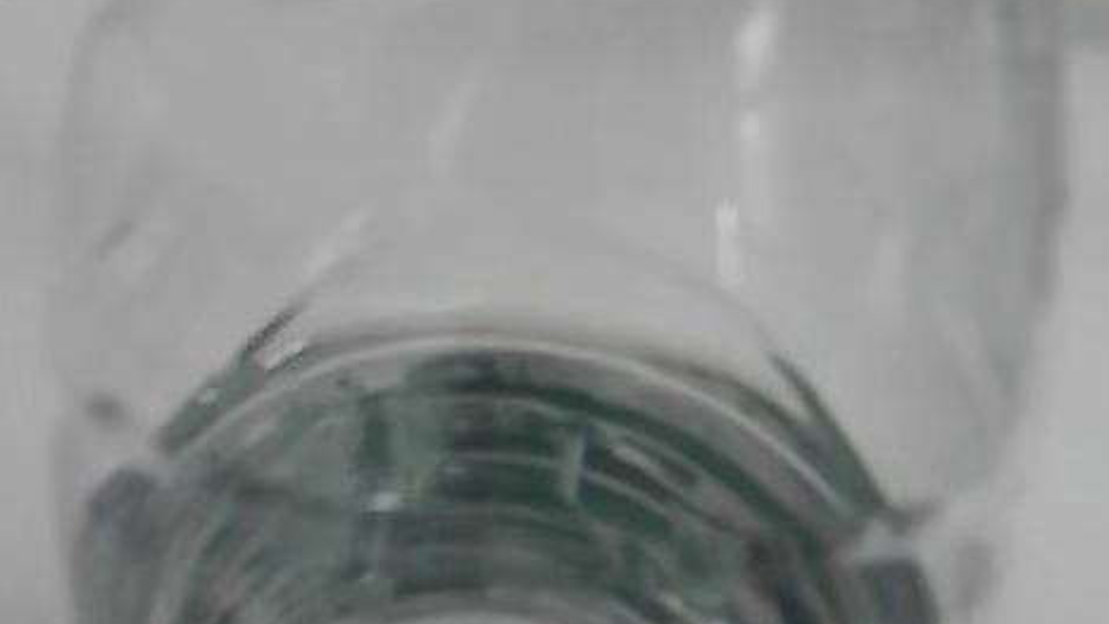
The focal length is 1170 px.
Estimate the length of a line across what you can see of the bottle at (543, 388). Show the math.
Actual span ≈ 20.8 cm
Edge pixels: (67, 388), (1029, 388)
Span in the image = 1029 - 67 = 962 px
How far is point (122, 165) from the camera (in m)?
0.351
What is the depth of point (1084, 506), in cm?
22.2
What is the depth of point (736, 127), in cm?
39.9
